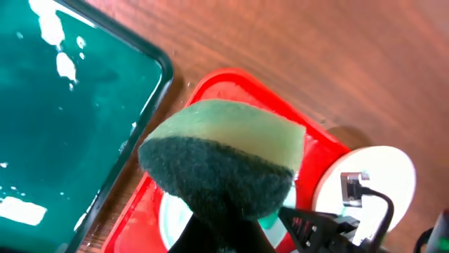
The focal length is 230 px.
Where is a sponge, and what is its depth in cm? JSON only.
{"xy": [220, 154], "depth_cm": 7.1}
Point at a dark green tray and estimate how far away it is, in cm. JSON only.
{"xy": [71, 115], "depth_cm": 23.8}
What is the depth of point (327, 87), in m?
0.337
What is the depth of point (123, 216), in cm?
26.2
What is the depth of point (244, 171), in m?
0.071
